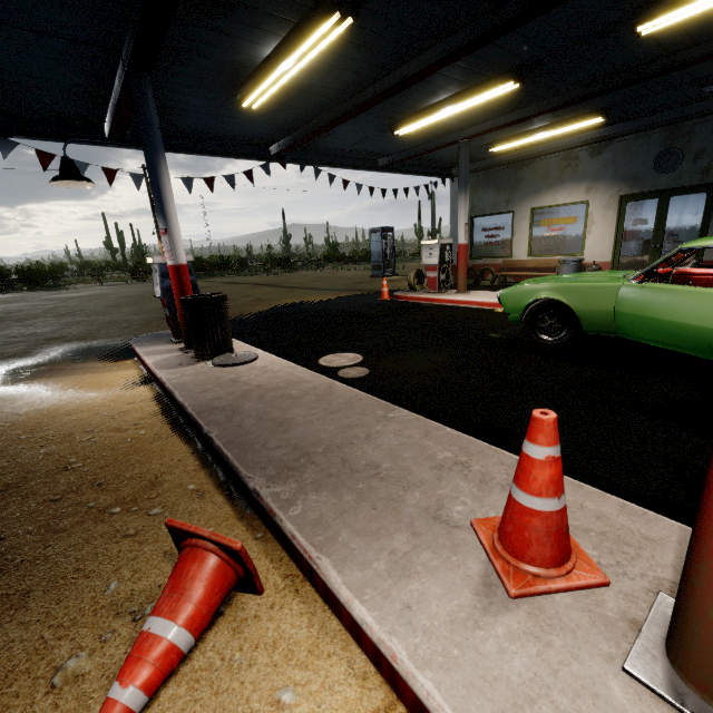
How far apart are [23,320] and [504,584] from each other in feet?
48.9

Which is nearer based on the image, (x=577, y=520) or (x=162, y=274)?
(x=577, y=520)

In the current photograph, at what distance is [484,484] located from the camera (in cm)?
213

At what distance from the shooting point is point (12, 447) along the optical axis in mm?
3316

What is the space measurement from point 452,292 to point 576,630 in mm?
9972

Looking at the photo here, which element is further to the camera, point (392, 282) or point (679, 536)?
point (392, 282)

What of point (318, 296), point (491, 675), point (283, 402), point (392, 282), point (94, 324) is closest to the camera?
point (491, 675)

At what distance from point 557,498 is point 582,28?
659cm

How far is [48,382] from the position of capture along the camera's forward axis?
5.23 m

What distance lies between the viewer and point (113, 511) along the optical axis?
238 centimetres

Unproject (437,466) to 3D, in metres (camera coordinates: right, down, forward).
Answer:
(0.53, 0.72, 2.33)

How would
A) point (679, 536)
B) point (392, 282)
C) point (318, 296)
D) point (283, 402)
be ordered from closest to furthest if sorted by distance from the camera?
1. point (679, 536)
2. point (283, 402)
3. point (318, 296)
4. point (392, 282)

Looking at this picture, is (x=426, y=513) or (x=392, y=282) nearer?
(x=426, y=513)

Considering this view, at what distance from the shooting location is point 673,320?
12.2 feet

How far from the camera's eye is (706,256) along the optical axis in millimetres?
8781

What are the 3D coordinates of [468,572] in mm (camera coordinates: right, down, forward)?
(492, 947, 1565)

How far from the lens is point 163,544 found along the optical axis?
204cm

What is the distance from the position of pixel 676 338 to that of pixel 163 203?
21.9 ft

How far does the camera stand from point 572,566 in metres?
1.50

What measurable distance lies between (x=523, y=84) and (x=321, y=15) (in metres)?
3.84

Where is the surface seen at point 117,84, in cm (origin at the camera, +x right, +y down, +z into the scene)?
(-357, -407, 533)

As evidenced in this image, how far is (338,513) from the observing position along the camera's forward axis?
198 centimetres

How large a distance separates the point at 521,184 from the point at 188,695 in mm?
13981
